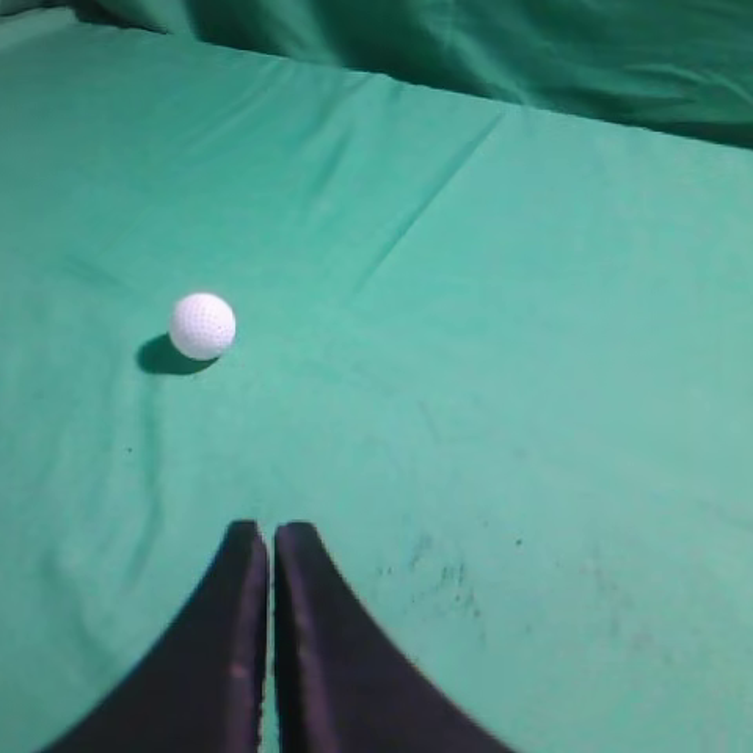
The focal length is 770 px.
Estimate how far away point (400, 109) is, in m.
0.662
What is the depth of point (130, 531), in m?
0.383
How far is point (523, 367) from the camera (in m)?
0.440
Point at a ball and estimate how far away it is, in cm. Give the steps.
Position in the image: (201, 325)
Edge pixels: (195, 360), (211, 293)
Apparent size = sqrt((211 - 195)^2 + (360 - 293)^2) = 69 px
Actual size ≈ 4.0 cm
Distance from the camera = focal length * actual size / apparent size = 770 * 4.0 / 69 = 44.6 cm
